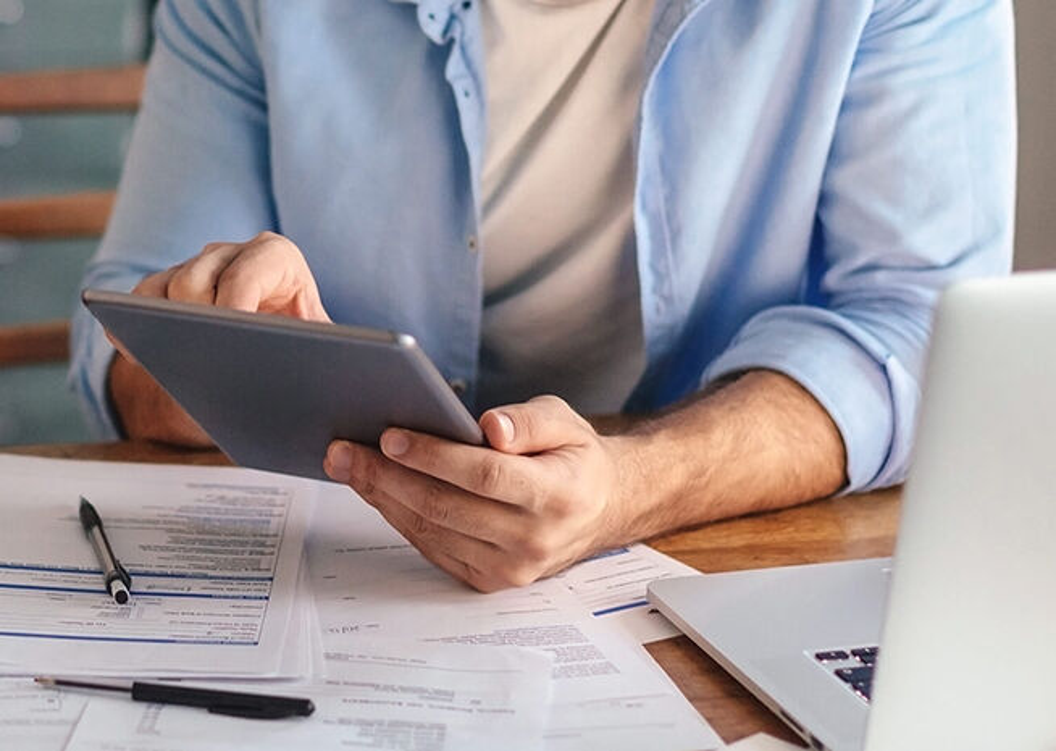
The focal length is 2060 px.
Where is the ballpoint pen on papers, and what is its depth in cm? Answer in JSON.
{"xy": [199, 698], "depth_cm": 100.2}
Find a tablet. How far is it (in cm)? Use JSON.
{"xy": [281, 380], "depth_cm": 109.5}
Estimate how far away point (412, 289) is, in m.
1.597
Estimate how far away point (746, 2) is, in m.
1.490
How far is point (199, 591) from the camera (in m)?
1.135
